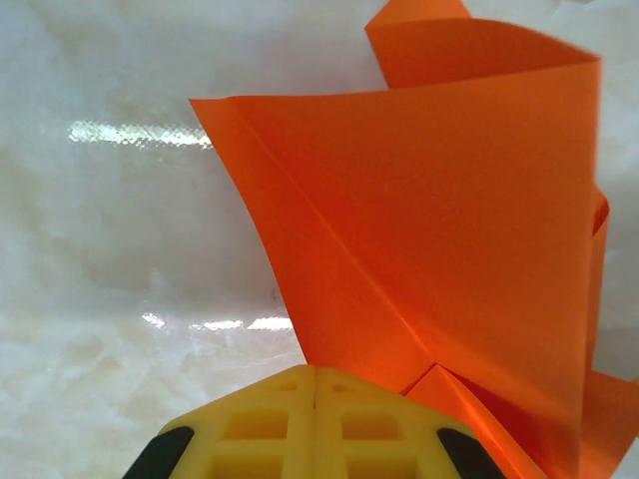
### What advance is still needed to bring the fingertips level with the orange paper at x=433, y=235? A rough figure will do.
About 0.02 m

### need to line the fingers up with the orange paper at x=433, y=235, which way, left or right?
Right

